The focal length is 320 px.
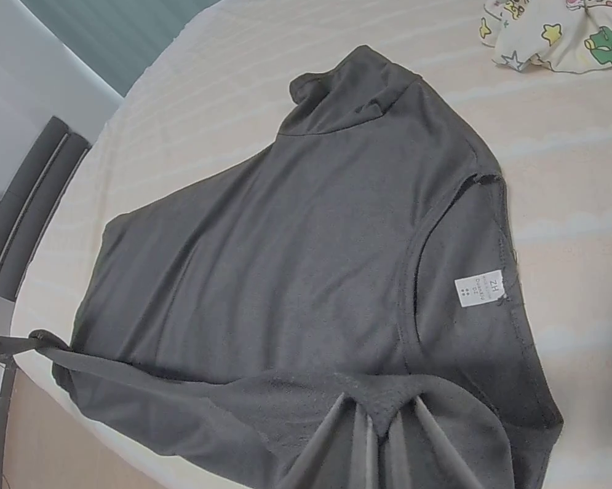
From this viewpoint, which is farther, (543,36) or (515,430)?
(543,36)

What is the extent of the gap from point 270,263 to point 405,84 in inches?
8.39

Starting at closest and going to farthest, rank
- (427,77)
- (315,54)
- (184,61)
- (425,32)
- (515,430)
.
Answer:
(515,430)
(427,77)
(425,32)
(315,54)
(184,61)

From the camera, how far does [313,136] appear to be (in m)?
0.342

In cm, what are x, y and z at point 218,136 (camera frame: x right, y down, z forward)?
(-14.2, -16.7, 49.0)

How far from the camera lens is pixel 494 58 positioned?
24.4cm

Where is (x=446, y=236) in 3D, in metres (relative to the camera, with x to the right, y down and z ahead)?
(0.103, -0.005, 0.220)

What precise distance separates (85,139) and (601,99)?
2719mm

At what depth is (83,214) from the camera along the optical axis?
70.5 cm

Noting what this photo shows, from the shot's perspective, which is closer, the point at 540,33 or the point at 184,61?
the point at 540,33

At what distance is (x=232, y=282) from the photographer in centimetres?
31.6

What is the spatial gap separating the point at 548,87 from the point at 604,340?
0.749ft

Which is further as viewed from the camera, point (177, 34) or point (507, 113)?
point (177, 34)

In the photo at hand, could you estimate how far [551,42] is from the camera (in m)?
0.198

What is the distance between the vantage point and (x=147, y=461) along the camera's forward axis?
29.3 centimetres

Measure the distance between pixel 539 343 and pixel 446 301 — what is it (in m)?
0.066

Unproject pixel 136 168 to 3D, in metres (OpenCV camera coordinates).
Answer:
(-0.360, -0.153, 0.635)

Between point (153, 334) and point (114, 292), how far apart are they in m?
0.139

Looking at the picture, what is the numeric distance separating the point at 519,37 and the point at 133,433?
0.551m

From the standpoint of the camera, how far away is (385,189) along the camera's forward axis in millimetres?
265

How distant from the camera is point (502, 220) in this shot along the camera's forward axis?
19.8 cm

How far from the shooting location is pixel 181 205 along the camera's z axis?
16.98 inches

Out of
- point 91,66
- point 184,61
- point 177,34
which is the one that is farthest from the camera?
point 91,66
